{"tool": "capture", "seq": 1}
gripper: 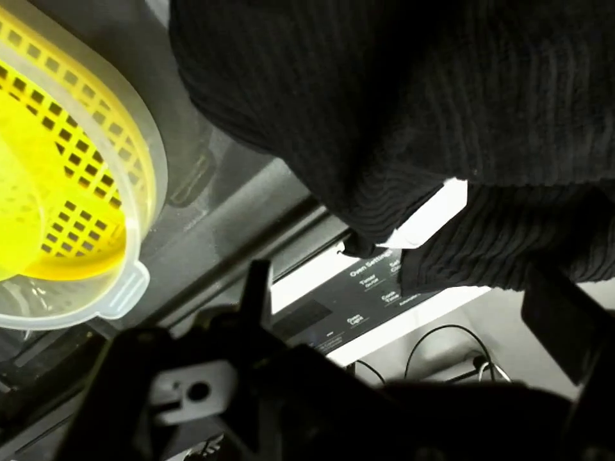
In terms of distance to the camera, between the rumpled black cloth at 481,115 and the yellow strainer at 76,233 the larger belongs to the yellow strainer.
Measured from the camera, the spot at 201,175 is thirty-one centimetres away.
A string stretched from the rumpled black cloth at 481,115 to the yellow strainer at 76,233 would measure twenty-six centimetres.
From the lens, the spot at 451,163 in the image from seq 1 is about twenty-one centimetres away.
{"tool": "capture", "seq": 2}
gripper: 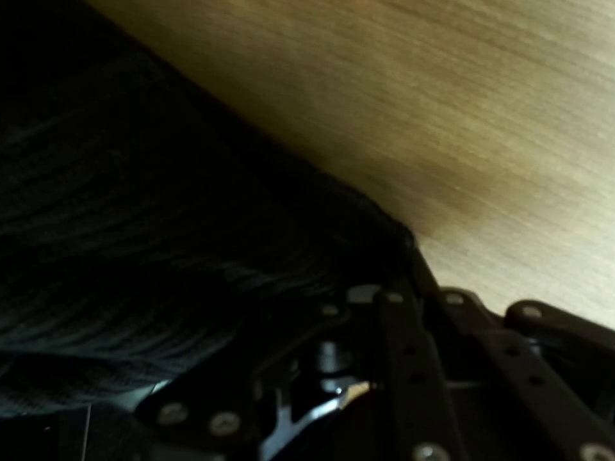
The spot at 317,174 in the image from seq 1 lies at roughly twenty-two centimetres from the camera.
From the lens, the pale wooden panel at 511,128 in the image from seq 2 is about fourteen centimetres away.
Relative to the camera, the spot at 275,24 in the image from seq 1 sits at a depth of eighteen centimetres.
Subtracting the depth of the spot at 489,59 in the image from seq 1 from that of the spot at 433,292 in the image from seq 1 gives twenty-two centimetres.
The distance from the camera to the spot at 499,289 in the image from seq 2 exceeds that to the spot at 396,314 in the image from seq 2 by six centimetres.
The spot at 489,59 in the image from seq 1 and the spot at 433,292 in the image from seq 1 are twenty-five centimetres apart.
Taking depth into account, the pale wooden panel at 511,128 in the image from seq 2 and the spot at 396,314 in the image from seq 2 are seven centimetres apart.
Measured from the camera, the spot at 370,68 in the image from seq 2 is fifteen centimetres away.
